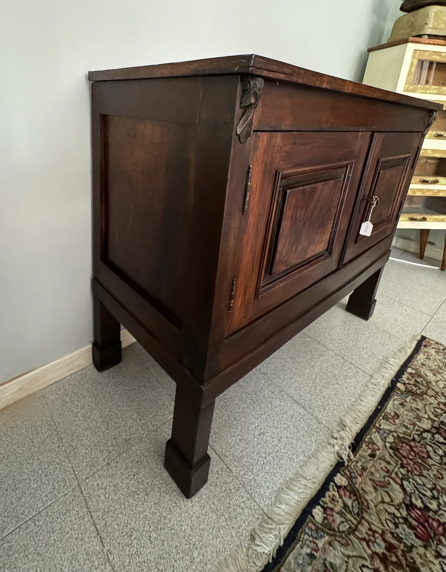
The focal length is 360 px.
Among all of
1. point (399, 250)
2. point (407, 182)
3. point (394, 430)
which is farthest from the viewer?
point (399, 250)

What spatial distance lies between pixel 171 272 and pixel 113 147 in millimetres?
345

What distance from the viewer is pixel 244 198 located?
1.86 ft

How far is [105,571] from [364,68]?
7.38 ft

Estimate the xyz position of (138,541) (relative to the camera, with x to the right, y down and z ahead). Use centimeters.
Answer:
(-17, 53, 73)

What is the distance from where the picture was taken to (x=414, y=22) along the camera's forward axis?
66.1 inches

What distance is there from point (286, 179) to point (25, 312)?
2.44 feet

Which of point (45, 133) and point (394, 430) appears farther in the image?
point (394, 430)

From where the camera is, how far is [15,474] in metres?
0.82

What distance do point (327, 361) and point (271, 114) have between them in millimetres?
992

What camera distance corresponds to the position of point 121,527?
75cm

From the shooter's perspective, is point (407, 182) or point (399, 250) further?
point (399, 250)

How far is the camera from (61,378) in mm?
1091

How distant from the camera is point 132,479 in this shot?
845mm

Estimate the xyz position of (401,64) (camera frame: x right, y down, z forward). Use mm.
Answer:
(835, -1037, 1662)

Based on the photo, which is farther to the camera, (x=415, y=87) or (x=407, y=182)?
(x=415, y=87)

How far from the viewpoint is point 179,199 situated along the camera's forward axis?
639 millimetres

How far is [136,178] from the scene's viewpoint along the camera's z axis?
749 millimetres

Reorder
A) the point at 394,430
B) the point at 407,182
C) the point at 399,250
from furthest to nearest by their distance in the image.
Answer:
the point at 399,250, the point at 407,182, the point at 394,430

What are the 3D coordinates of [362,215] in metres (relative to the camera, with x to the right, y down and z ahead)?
(0.40, -0.20, 1.02)

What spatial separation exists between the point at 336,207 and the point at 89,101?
0.65 meters

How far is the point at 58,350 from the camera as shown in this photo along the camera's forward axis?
3.47ft

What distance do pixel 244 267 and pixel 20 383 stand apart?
0.76 m
